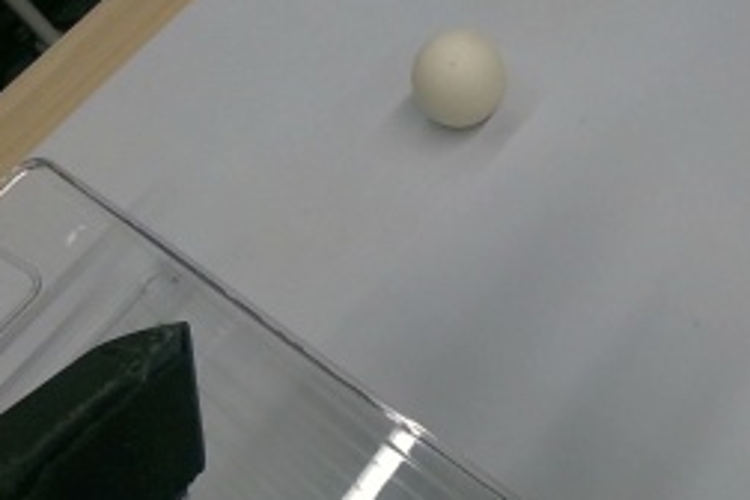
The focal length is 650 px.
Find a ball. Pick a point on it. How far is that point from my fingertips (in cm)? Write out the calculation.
Where the fingertips would meet: pixel (513, 346), depth ≈ 11.4 cm
Ball: pixel (462, 81), depth ≈ 26.6 cm
Ahead = object depth - fingertip depth = 26.6 - 11.4 = 15.2 cm
Right of the fingertips ≈ -0.8 cm
Down from the fingertips ≈ -9.9 cm
Total distance = sqrt(ahead^2 + right^2 + down^2) = sqrt(15.2^2 + (-0.8)^2 + (-9.9)^2) = 18.2 cm
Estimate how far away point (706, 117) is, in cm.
27.4
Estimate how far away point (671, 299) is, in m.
0.244
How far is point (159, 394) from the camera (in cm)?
7.8
